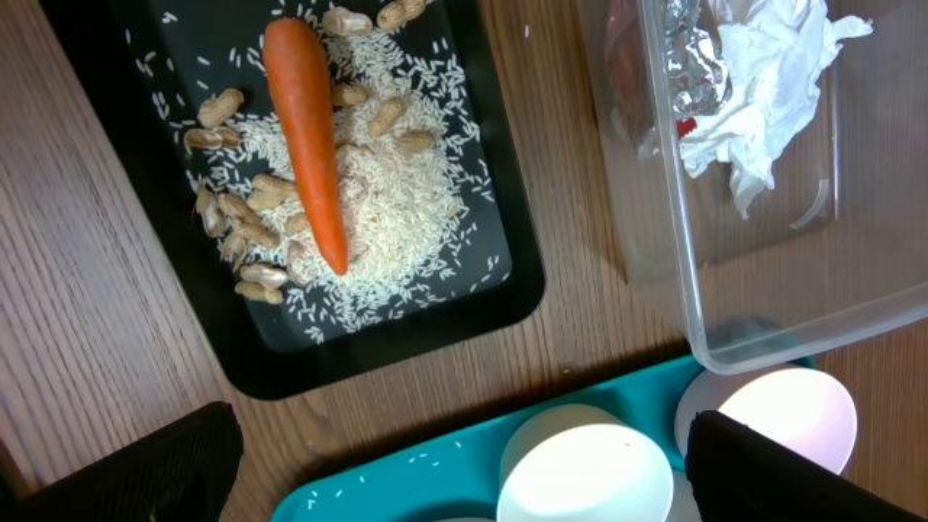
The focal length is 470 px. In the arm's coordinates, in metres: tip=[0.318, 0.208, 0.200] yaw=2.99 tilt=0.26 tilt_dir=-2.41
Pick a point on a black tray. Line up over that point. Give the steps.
Black tray: pixel (276, 364)
Spot straight below the gripper: (410, 235)
Error right in the picture: about -0.085 m
Error up in the picture: about -0.080 m
Picture right, in the arm's axes = (cos(yaw), sin(yaw)) = (cos(2.99), sin(2.99)) = (-0.989, 0.151)
Picture up, in the arm's axes = (-sin(yaw), cos(yaw)) = (-0.151, -0.989)
Move = error right * picture right + error up * picture up = -0.085 * (-0.989, 0.151) + (-0.080) * (-0.151, -0.989) = (0.096, 0.066) m
Goal = tip + move = (0.318, 0.208) + (0.096, 0.066) = (0.414, 0.274) m
Length of the move = sqrt(0.096^2 + 0.066^2) = 0.116 m
Lined up before moving (within 0.02 m)? 0.116 >= 0.02, so no
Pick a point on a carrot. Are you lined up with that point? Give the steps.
Carrot: pixel (295, 55)
Spot straight below the gripper: (410, 235)
Error right in the picture: about -0.055 m
Error up in the picture: about 0.095 m
Picture right, in the arm's axes = (cos(yaw), sin(yaw)) = (cos(2.99), sin(2.99)) = (-0.989, 0.151)
Picture up, in the arm's axes = (-sin(yaw), cos(yaw)) = (-0.151, -0.989)
Move = error right * picture right + error up * picture up = -0.055 * (-0.989, 0.151) + 0.095 * (-0.151, -0.989) = (0.040, -0.102) m
Goal = tip + move = (0.318, 0.208) + (0.040, -0.102) = (0.358, 0.106) m
Length of the move = sqrt(0.040^2 + (-0.102)^2) = 0.110 m
Lined up (within 0.02 m)? 0.110 >= 0.02, so no
